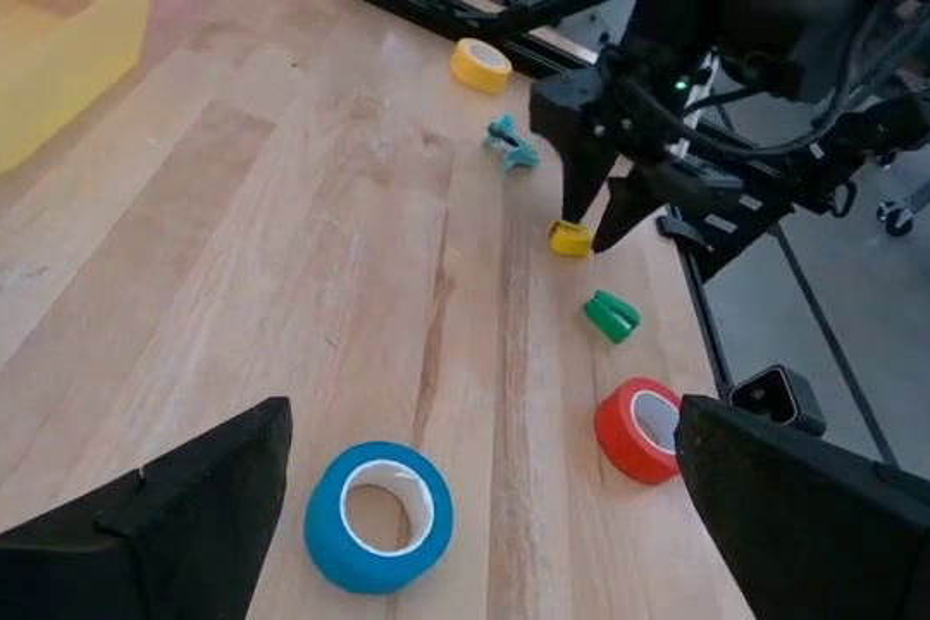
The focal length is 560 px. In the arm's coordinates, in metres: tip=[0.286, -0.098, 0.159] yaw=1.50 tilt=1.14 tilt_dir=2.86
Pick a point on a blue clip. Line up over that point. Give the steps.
Blue clip: pixel (519, 154)
Where the gripper would land: (285, 619)
Error right in the picture ≈ 0.134 m
Error up in the picture ≈ 0.380 m
Picture right, in the arm's axes = (cos(yaw), sin(yaw)) = (cos(1.50), sin(1.50)) = (0.071, 0.997)
Picture up, in the arm's axes = (-sin(yaw), cos(yaw)) = (-0.997, 0.071)
Move = error right · picture right + error up · picture up = 0.134 · (0.071, 0.997) + 0.380 · (-0.997, 0.071) = (-0.369, 0.161) m
Target = tip + move = (0.286, -0.098) + (-0.369, 0.161) = (-0.083, 0.063) m
Length of the move = √((-0.369)² + 0.161²) = 0.403 m
Lined up before moving (within 0.02 m)? 0.403 ≥ 0.02, so no
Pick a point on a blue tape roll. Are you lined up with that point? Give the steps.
Blue tape roll: pixel (362, 569)
Where the gripper would land: (285, 619)
Error right in the picture ≈ 0.023 m
Error up in the picture ≈ 0.015 m
Picture right, in the arm's axes = (cos(yaw), sin(yaw)) = (cos(1.50), sin(1.50)) = (0.071, 0.997)
Picture up, in the arm's axes = (-sin(yaw), cos(yaw)) = (-0.997, 0.071)
Move = error right · picture right + error up · picture up = 0.023 · (0.071, 0.997) + 0.015 · (-0.997, 0.071) = (-0.013, 0.024) m
Target = tip + move = (0.286, -0.098) + (-0.013, 0.024) = (0.273, -0.074) m
Length of the move = √((-0.013)² + 0.024²) = 0.027 m
Lined up (within 0.02 m)? 0.027 ≥ 0.02, so no
